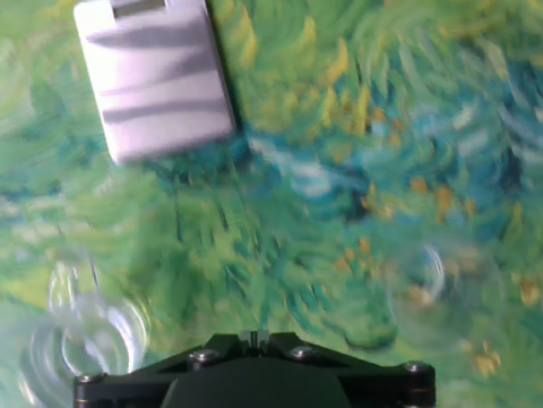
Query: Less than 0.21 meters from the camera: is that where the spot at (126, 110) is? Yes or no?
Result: No
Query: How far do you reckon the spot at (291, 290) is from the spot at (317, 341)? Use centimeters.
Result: 4.7
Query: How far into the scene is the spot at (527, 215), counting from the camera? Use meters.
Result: 0.431
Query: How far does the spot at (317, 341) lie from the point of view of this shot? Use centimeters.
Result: 42.8
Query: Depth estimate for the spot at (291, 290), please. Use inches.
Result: 16.8
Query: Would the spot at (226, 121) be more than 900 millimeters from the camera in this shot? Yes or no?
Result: No
